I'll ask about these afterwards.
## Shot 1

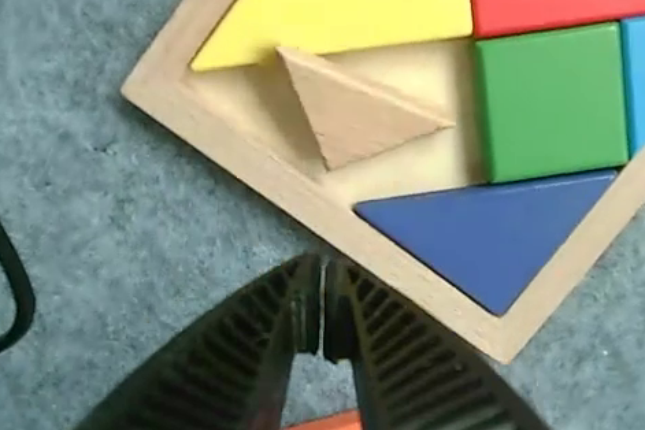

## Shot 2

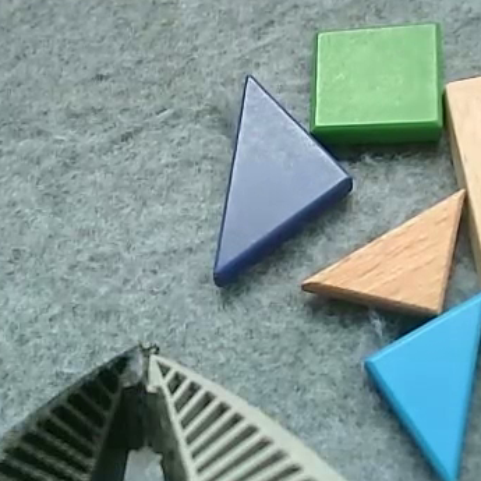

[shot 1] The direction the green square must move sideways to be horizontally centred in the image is left.
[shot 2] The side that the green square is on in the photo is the right.
